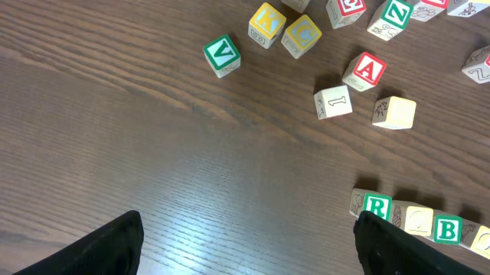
> If the camera had to face the pale block at pixel (332, 99) squarely, which way would it rotate, left or right? Return JSON.
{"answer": "right"}
> If only the gripper can be moved, which way, right or left, should it go in the camera image to line up with the pale block at pixel (332, 99)? Return JSON.
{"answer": "right"}
